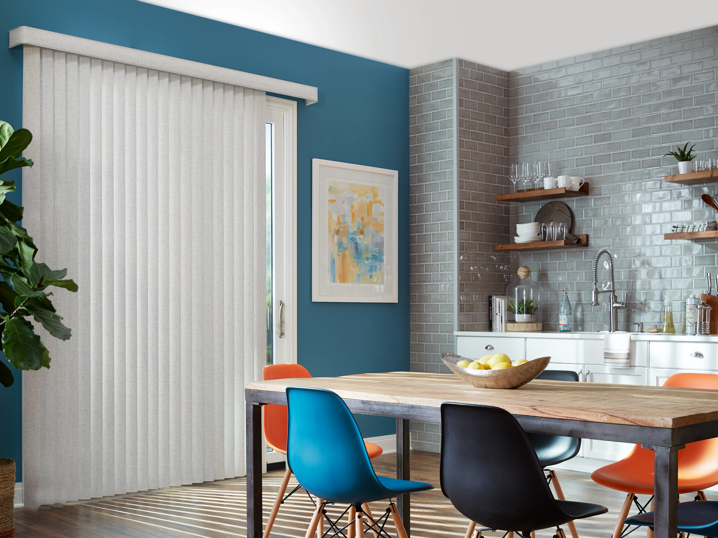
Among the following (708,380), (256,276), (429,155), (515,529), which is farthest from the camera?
(429,155)

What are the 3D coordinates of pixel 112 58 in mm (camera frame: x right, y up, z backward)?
(-1374, 1176, -4327)

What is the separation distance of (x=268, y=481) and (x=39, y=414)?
4.69ft

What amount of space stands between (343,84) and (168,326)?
223cm

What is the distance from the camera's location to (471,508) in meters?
2.27

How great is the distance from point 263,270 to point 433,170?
1630 millimetres

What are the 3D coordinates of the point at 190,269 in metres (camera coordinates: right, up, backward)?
(-1.01, 0.00, -4.65)

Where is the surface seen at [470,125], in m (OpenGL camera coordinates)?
(0.82, 1.06, -5.78)

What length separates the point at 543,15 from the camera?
5034 millimetres

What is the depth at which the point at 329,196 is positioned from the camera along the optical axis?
5473 millimetres

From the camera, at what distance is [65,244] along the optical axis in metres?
4.15

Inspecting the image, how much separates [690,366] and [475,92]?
2525 mm

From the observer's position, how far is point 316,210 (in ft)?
17.6

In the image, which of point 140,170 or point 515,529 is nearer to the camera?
point 515,529

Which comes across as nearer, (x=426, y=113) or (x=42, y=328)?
(x=42, y=328)

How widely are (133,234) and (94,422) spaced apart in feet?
3.51

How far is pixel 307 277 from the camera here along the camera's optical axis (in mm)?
5337

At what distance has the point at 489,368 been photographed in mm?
2721

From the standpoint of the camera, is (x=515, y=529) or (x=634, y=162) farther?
(x=634, y=162)

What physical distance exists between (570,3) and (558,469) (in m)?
2.99

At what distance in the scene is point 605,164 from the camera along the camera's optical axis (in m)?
5.55

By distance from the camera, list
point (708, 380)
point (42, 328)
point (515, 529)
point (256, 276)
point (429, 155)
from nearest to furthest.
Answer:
point (515, 529) < point (708, 380) < point (42, 328) < point (256, 276) < point (429, 155)

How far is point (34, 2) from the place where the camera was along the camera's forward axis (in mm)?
4167
